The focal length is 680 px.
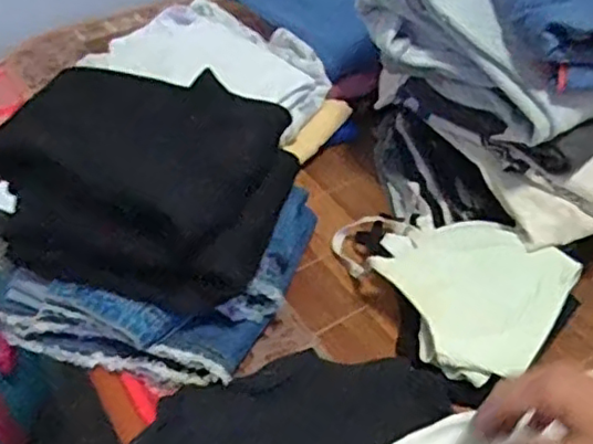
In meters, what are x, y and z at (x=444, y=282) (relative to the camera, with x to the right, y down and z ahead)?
(0.133, 0.054, 0.615)

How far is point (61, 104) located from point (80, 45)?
1.319 feet

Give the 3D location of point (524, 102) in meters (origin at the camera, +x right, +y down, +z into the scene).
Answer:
(0.193, -0.101, 0.579)

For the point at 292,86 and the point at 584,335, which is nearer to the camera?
the point at 584,335

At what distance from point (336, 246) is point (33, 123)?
1.051 feet

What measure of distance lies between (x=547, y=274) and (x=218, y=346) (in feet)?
0.994

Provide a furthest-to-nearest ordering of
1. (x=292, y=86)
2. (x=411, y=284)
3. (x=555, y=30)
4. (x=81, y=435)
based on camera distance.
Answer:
(x=81, y=435), (x=292, y=86), (x=411, y=284), (x=555, y=30)

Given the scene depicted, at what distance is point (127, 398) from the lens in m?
0.618

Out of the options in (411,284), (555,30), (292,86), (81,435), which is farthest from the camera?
(81,435)

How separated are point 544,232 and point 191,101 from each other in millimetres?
353

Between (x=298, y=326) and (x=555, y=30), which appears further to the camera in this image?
(x=298, y=326)

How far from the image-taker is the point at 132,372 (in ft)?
2.060

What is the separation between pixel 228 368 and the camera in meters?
0.593

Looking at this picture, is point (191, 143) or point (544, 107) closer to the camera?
point (544, 107)

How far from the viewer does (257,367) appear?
631 mm

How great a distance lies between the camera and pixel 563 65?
56.0cm

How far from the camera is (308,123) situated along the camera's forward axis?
2.671 ft

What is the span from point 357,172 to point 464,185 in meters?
0.150

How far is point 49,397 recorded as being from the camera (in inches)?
37.06

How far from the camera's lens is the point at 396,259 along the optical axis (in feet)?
2.075

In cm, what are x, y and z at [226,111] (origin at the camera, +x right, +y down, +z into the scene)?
(-6.7, -10.6, 65.0)

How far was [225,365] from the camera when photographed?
0.594 meters

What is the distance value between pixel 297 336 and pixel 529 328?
0.209m
